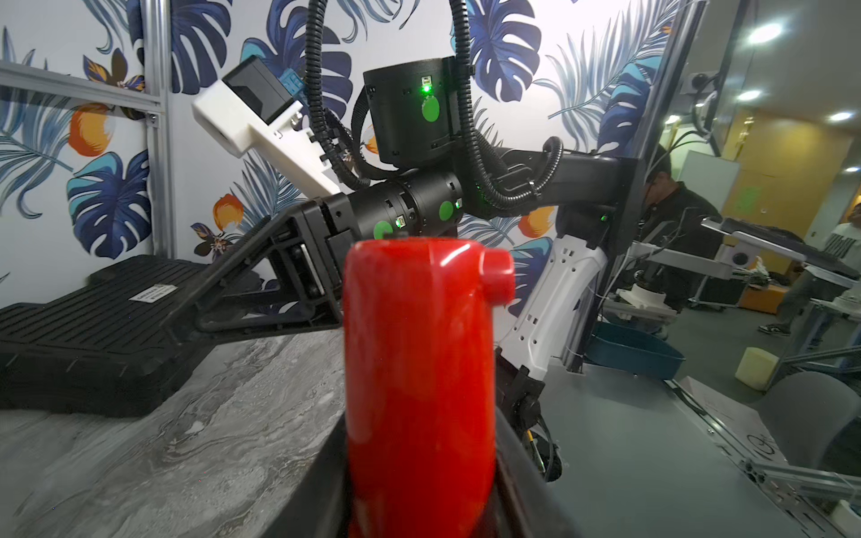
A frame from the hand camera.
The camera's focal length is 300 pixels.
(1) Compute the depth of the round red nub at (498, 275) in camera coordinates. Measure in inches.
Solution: 3 in, roughly.
